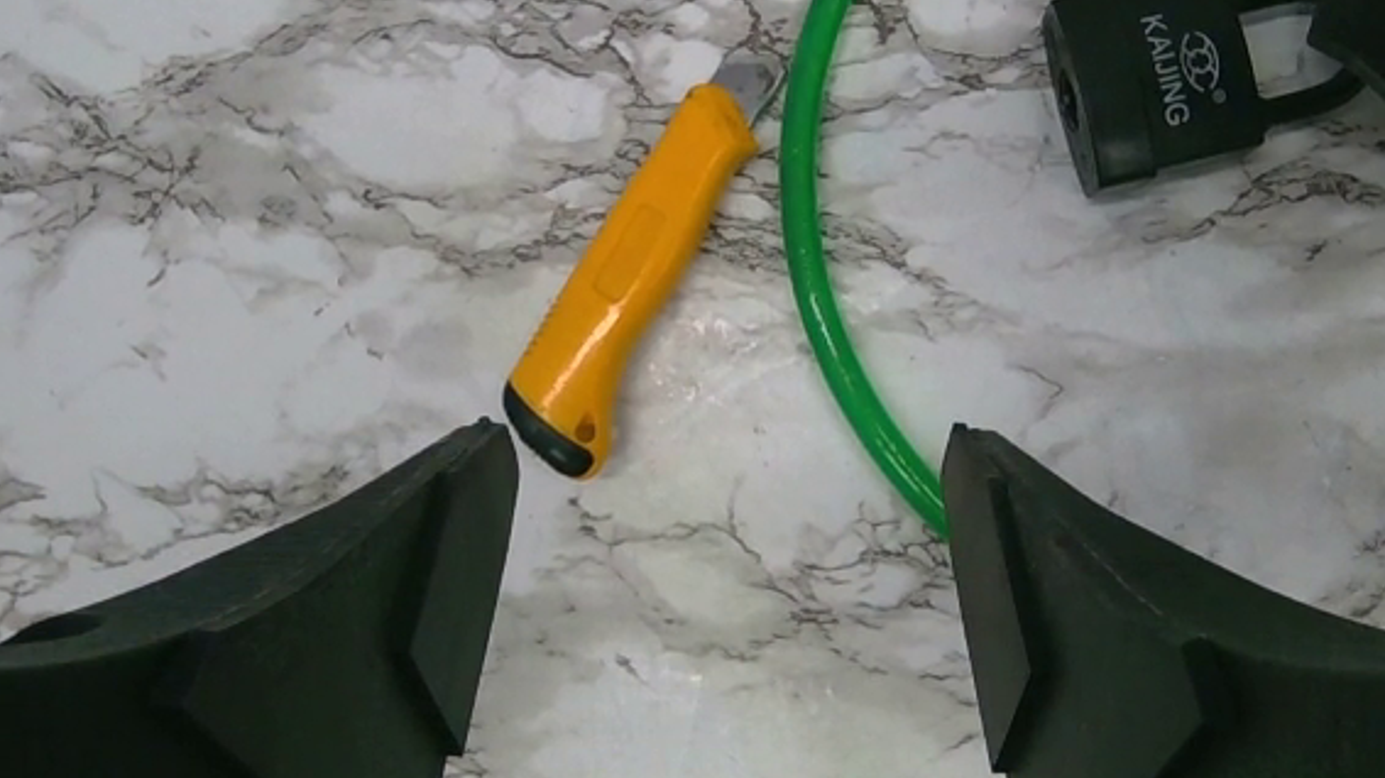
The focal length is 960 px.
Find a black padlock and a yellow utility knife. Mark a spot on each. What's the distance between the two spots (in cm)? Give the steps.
Black padlock: at (1151, 62), depth: about 26.3 cm
Yellow utility knife: at (559, 397), depth: about 29.2 cm
Gap across the image: about 19.4 cm
Depth gap = 29.2 - 26.3 = 2.9 cm
Distance = sqrt(gap across the image^2 + depth gap^2) = sqrt(19.4^2 + 2.9^2) = 19.6 cm
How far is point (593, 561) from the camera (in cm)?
31.2
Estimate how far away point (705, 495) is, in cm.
30.7
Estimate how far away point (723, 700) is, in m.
0.304
